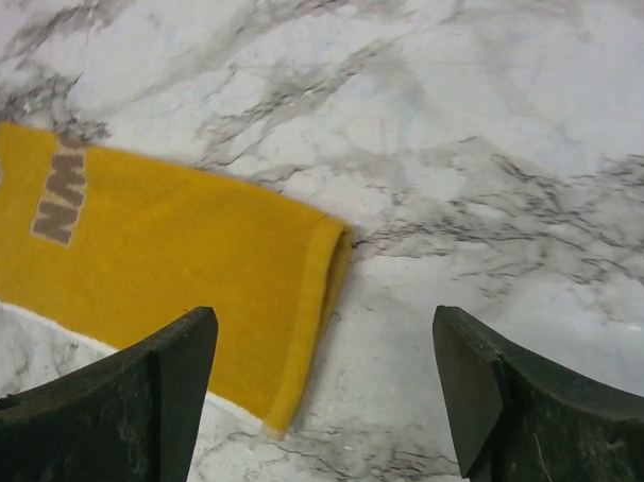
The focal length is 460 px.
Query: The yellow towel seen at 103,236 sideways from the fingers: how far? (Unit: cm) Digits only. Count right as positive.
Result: -15.3
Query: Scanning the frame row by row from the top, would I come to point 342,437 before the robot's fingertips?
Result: no
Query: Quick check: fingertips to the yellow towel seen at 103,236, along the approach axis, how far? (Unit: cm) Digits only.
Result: 12.6
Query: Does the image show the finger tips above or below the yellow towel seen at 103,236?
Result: below
